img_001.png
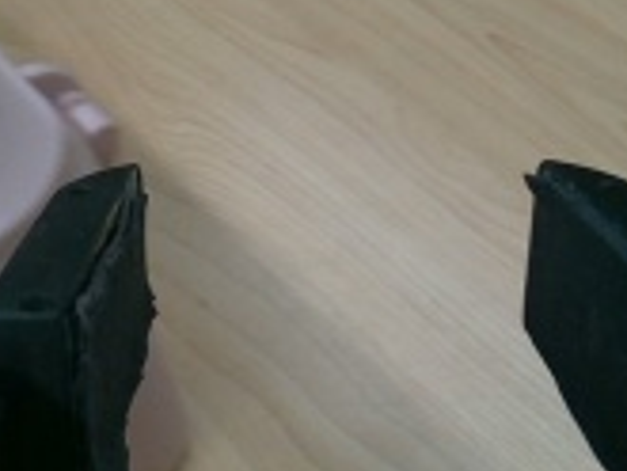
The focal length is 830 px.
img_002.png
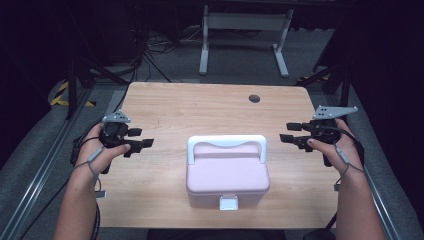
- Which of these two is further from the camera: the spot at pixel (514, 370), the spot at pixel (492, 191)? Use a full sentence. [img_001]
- From the camera's viewpoint, the farther of the spot at pixel (514, 370) and the spot at pixel (492, 191) is the spot at pixel (492, 191).
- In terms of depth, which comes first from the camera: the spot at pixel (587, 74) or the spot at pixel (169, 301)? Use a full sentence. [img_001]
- When the spot at pixel (587, 74) and the spot at pixel (169, 301) are compared by distance to the camera, the closer is the spot at pixel (169, 301).
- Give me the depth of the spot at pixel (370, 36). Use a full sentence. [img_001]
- In camera coordinates, the spot at pixel (370, 36) has a depth of 15.1 inches.
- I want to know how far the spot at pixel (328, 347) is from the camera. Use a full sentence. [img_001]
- Along the camera's viewing axis, the spot at pixel (328, 347) is 11.5 inches out.
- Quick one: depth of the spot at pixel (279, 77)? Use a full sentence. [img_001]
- The spot at pixel (279, 77) has a depth from the camera of 14.6 inches.
